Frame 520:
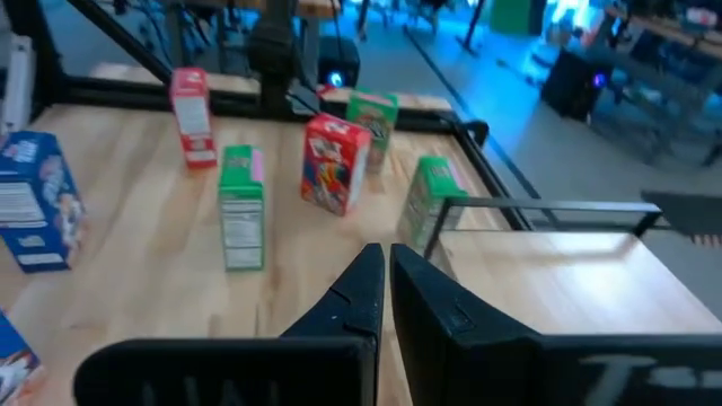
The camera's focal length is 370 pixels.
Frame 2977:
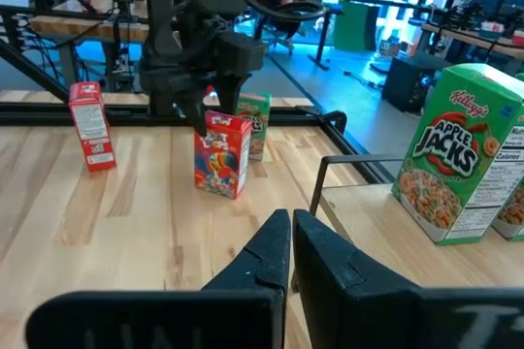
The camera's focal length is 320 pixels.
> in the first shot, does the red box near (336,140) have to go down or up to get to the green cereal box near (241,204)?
Down.
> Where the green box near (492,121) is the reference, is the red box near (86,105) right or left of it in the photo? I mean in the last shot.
Left.
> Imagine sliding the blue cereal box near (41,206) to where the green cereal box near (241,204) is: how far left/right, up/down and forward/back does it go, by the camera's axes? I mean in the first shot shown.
Right by 171 mm, up by 2 mm and forward by 27 mm.
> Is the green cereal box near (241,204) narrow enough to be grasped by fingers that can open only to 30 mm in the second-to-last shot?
No.
